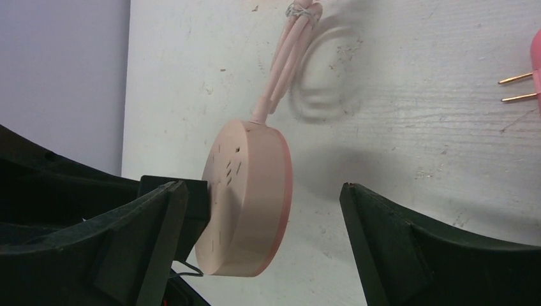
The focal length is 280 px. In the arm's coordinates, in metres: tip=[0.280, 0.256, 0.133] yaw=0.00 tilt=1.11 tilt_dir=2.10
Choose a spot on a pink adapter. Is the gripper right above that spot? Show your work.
Pink adapter: at (249, 170)
Going straight down, the gripper lands at: (262, 186)
Offset right in the picture: about 0.001 m
Offset up in the picture: about 0.009 m
Picture right, in the arm's axes = (cos(yaw), sin(yaw)) = (cos(0.00), sin(0.00)) = (1.000, 0.000)
Picture up, in the arm's axes = (-sin(yaw), cos(yaw)) = (0.000, 1.000)
Move = offset right * picture right + offset up * picture up = 0.001 * (1.000, 0.000) + 0.009 * (0.000, 1.000) = (0.001, 0.009) m
Goal = tip + move = (0.280, 0.256) + (0.001, 0.009) = (0.281, 0.265) m
Length of the move = sqrt(0.001^2 + 0.009^2) = 0.009 m
Lined up (within 0.02 m)? 0.009 < 0.02, so yes
